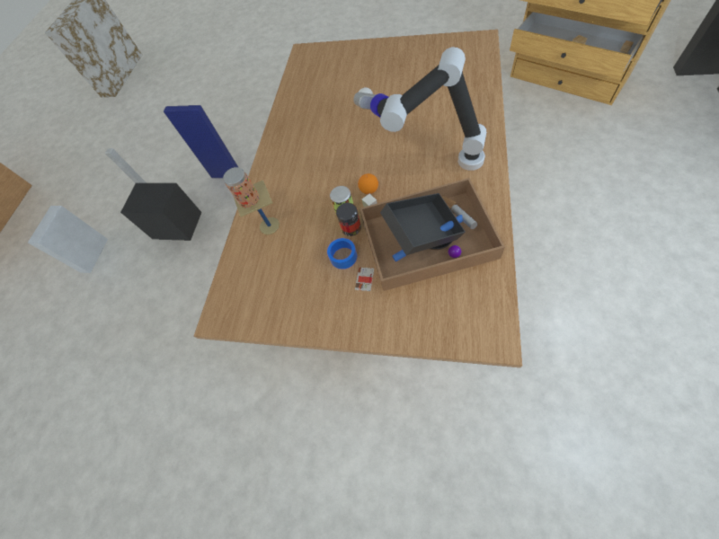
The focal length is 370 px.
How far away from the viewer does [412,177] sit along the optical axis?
1.422 m

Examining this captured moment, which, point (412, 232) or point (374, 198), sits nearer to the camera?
point (412, 232)

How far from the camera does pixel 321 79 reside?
1789 millimetres

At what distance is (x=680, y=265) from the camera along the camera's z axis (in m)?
1.812

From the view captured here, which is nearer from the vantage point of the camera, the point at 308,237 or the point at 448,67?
the point at 448,67

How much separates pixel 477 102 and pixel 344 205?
795 mm

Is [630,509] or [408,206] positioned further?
[630,509]

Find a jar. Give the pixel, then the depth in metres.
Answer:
[241,187], 1.148 metres

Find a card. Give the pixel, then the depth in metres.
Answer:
(364, 278), 1.245 metres

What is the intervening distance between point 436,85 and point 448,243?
19.26 inches

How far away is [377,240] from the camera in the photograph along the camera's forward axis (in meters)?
1.307

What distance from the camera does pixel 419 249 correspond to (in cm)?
110.4

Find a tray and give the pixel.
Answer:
(421, 223)

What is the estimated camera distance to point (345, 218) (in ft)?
4.068

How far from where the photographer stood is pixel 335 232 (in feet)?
4.440

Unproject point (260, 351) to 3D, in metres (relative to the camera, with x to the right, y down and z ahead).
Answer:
(-0.521, 0.431, 1.920)

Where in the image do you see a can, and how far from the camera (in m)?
(349, 219), 1.241 m

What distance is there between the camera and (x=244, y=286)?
1301 mm

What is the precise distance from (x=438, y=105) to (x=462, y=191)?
1.628 feet

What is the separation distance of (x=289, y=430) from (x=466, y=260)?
1.167 m

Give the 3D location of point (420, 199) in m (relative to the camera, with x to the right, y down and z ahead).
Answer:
(0.199, -0.228, 1.201)
